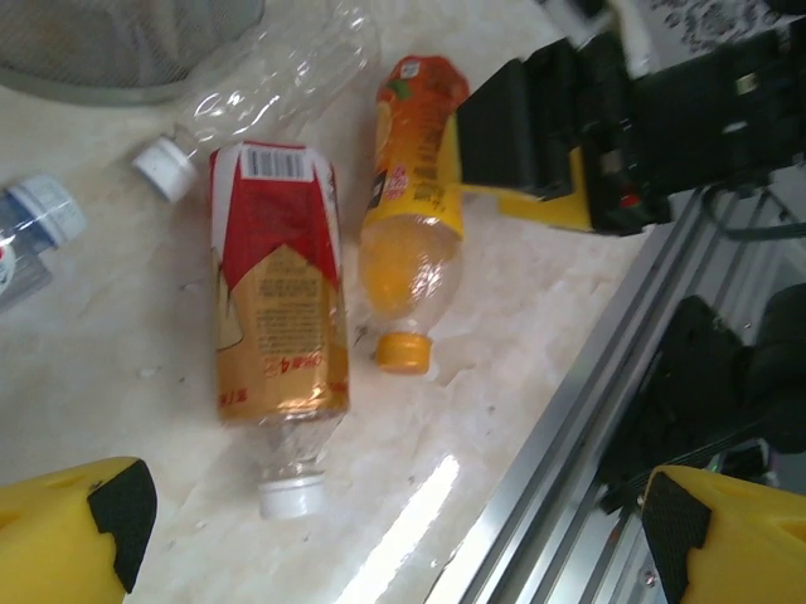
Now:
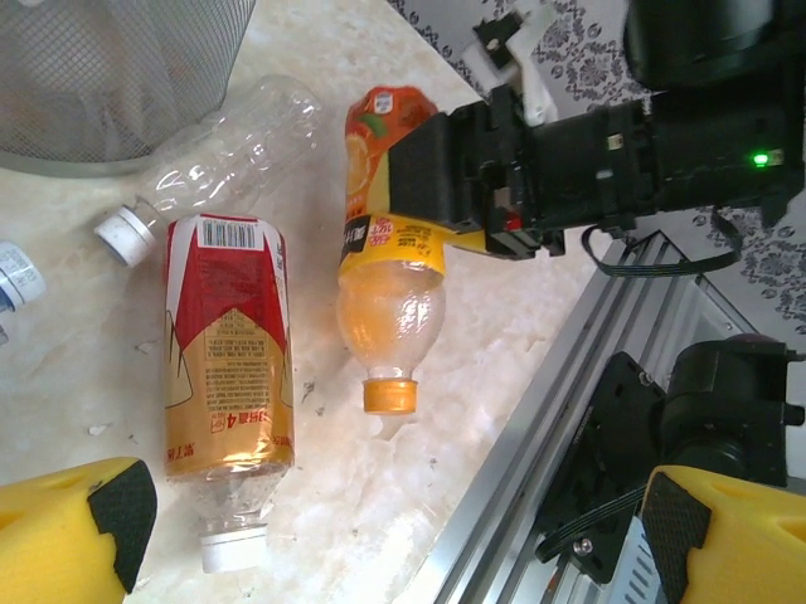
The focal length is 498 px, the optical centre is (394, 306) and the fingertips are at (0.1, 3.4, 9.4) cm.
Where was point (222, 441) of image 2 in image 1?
[275, 386]
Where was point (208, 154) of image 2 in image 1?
[249, 75]
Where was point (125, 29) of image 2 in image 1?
out of view
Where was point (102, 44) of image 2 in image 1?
out of view
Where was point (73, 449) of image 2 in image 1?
[126, 392]
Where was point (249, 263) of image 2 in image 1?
[298, 195]
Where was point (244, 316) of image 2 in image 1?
[295, 253]
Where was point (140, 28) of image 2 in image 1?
out of view
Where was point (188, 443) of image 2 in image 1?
[241, 388]
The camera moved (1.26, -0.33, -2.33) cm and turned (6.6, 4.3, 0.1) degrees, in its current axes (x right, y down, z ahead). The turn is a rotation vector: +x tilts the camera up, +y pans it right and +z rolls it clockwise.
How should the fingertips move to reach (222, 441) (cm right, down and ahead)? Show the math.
In image 1: (275, 386)
Lens distortion: small, but there's too little parallax to triangulate reliably
Depth ≈ 22.9 cm
Right of the camera = (x − centre x) × depth / focal length = (222 − 394) × 22.9 / 498 = -7.9 cm
Down from the camera = (y − centre y) × depth / focal length = (441 − 306) × 22.9 / 498 = 6.2 cm
From the fingertips = (right, down, depth) − fingertips = (-7.9, 6.2, 22.9) − (0.1, 3.4, 9.4) = (-8.0, 2.8, 13.5) cm
Between the fingers? no
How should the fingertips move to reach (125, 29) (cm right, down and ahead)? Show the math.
In image 1: out of view, so can't triangulate
Depth ≈ 23.2 cm
Right of the camera ≈ -12.8 cm
Down from the camera ≈ -13.1 cm
From the fingertips = (right, down, depth) − fingertips = (-12.8, -13.1, 23.2) − (0.1, 3.4, 9.4) = (-12.9, -16.5, 13.8) cm
Between the fingers? no
